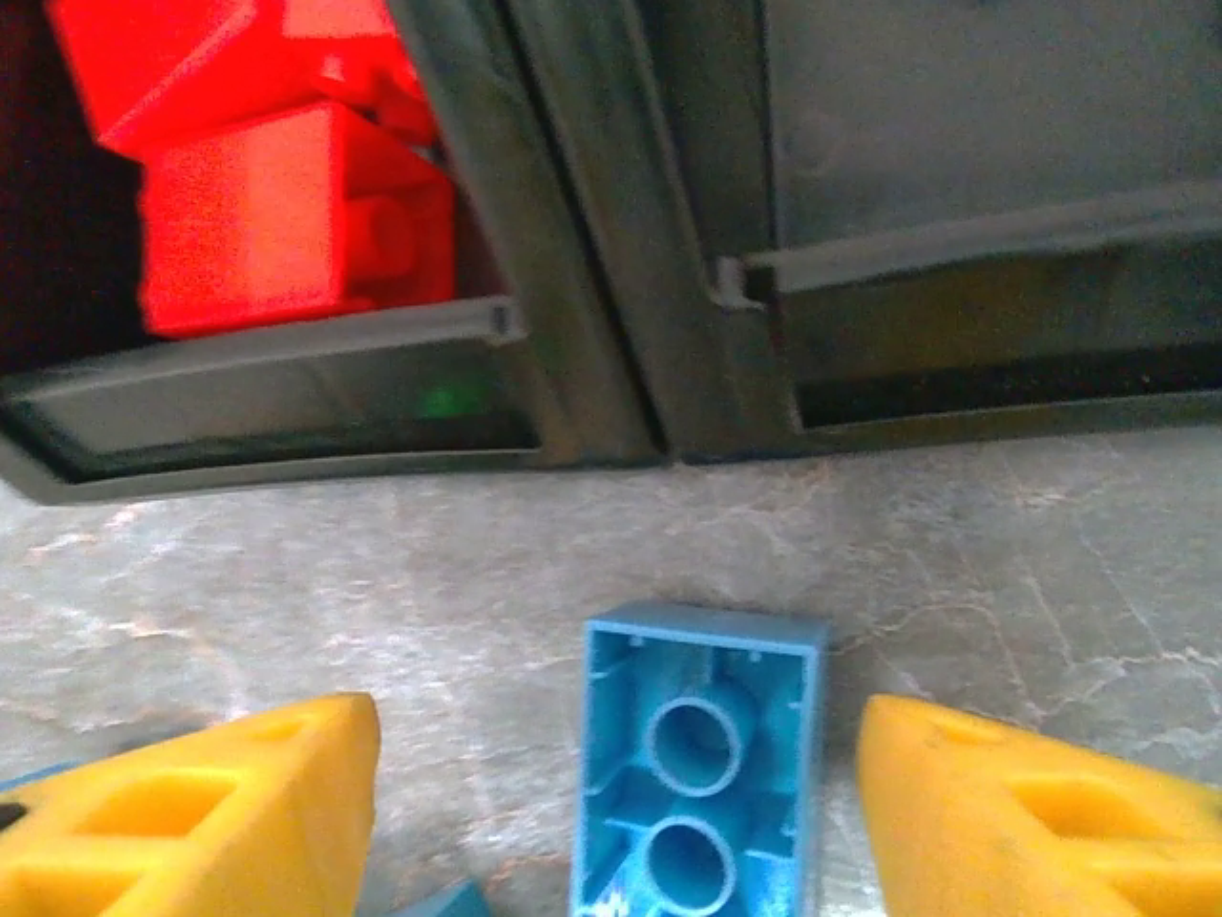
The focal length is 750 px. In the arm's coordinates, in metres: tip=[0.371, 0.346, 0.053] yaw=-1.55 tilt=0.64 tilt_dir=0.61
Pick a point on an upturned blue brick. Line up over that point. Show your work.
Upturned blue brick: at (697, 784)
Where the gripper would land: (653, 709)
Gap right in the image ≈ 0.007 m
Gap up in the image ≈ -0.009 m
Image right, in the arm's axes = (cos(yaw), sin(yaw)) = (cos(-1.55), sin(-1.55)) = (0.021, -1.000)
Image up, in the arm's axes = (-sin(yaw), cos(yaw)) = (1.000, 0.021)
Move = gap right × image right + gap up × image up = 0.007 × (0.021, -1.000) + (-0.009) × (1.000, 0.021) = (-0.009, -0.007) m
Goal = tip + move = (0.371, 0.346) + (-0.009, -0.007) = (0.362, 0.339) m
Length of the move = √((-0.009)² + (-0.007)²) = 0.011 m
Lined up before the move (within 0.02 m)? 0.011 < 0.02, so yes
